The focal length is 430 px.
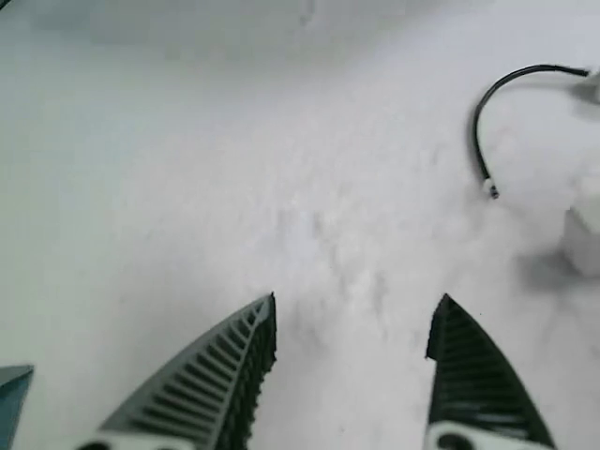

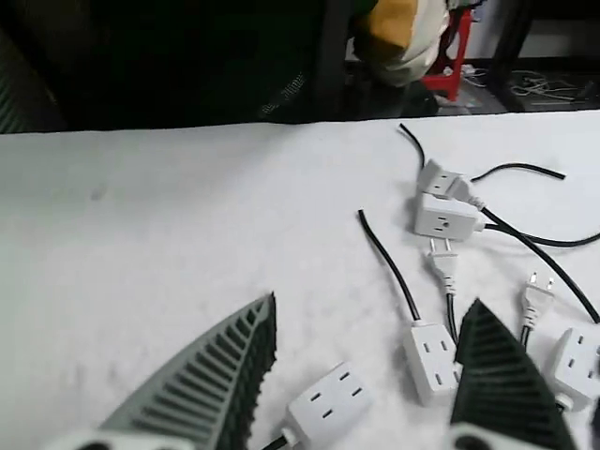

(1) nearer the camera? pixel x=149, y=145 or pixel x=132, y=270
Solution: pixel x=132, y=270
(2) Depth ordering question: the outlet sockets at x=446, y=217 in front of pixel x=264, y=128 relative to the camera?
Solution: yep
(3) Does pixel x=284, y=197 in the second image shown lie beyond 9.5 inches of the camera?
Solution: yep
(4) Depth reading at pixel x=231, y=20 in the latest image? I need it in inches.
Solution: approximately 15 inches
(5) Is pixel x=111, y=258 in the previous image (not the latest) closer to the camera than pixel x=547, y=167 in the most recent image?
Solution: yep
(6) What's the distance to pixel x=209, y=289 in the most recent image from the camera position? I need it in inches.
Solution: approximately 12 inches
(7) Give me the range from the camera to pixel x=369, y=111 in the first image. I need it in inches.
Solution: approximately 9 inches
